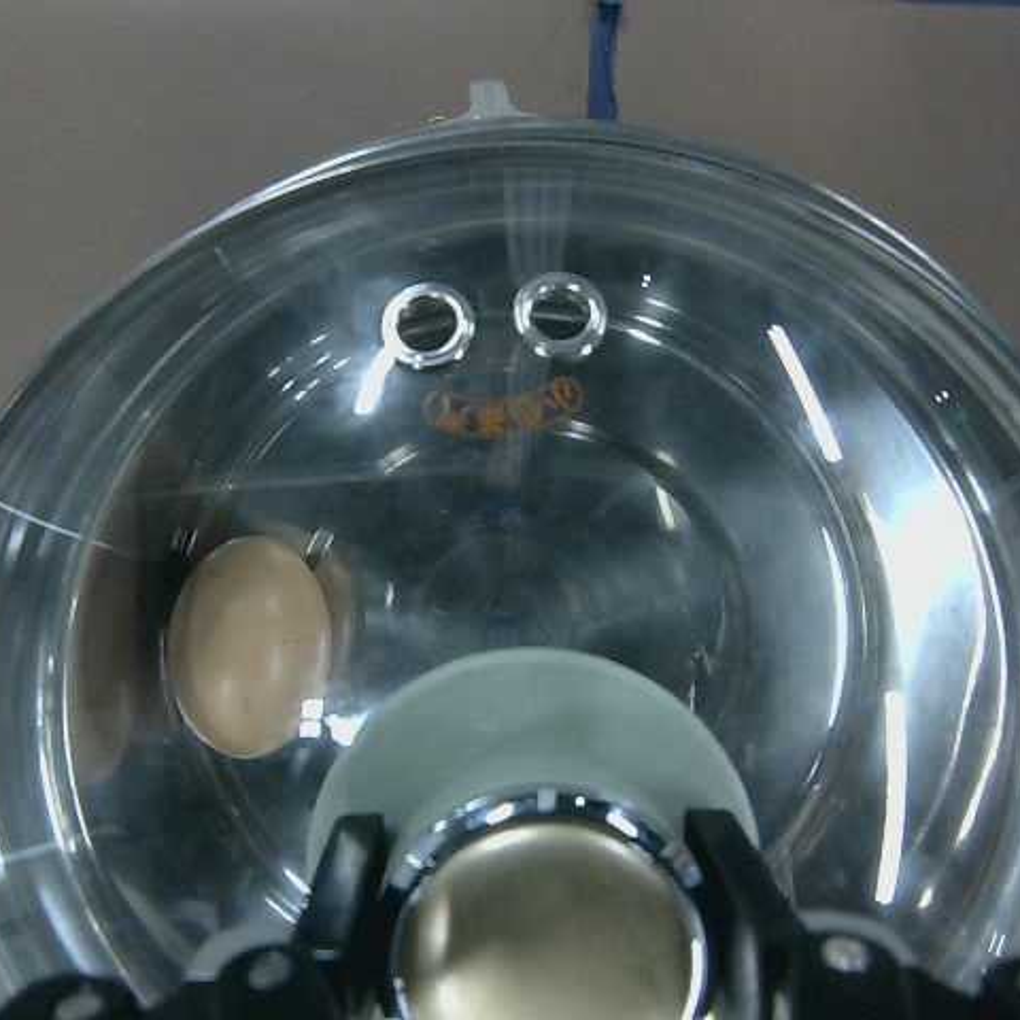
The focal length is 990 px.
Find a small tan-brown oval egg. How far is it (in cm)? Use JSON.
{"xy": [251, 617], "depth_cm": 25.6}
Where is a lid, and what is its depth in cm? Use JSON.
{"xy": [602, 392], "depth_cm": 25.4}
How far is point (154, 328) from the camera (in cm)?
20.0
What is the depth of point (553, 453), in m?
0.272
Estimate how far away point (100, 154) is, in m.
0.322
